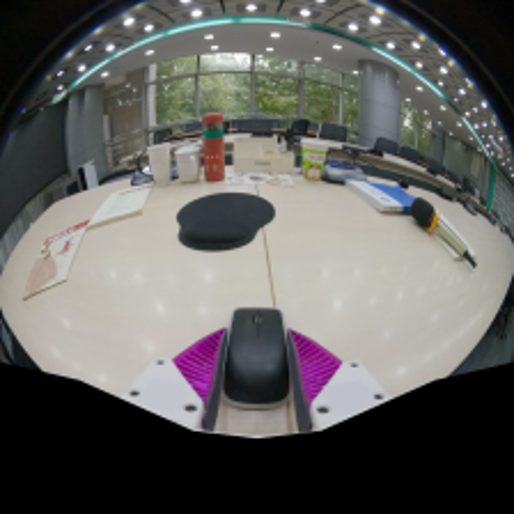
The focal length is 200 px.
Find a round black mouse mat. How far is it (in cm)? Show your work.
Position in the image: (226, 219)
Edges: (177, 221), (269, 221)
Span in the image = 269 - 177 = 92 px
Physical span ~ 18.6 cm
Depth = focal length * physical span / span in the image = 200 * 18.6 / 92 = 40.4 cm
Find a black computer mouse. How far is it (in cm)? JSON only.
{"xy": [255, 349], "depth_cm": 13.4}
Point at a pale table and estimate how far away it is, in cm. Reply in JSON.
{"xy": [345, 276], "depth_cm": 27.4}
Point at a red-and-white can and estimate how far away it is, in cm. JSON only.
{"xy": [214, 157], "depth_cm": 54.0}
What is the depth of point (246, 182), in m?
0.581
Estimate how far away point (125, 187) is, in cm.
64.3
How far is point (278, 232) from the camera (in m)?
0.361
